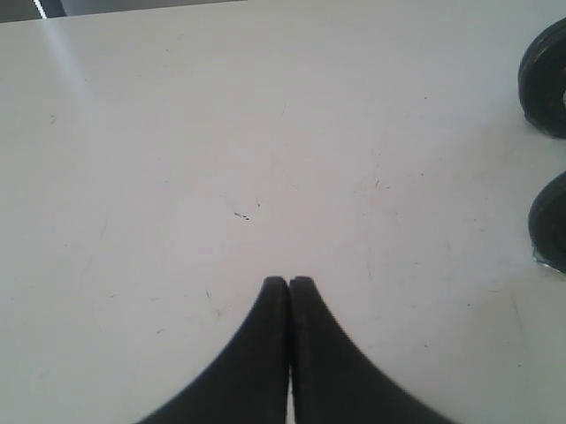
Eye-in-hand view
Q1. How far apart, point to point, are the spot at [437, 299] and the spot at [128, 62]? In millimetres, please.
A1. Somewhere around 454 millimetres.

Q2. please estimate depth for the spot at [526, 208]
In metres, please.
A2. The camera is 0.312 metres from the spot at [526, 208].

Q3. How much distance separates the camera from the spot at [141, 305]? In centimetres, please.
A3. Its depth is about 27.4 centimetres.

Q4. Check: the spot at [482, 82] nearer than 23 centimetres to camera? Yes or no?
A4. No

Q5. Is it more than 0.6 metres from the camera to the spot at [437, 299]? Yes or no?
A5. No

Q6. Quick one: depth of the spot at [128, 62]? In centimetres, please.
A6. Estimated at 53.9 centimetres.

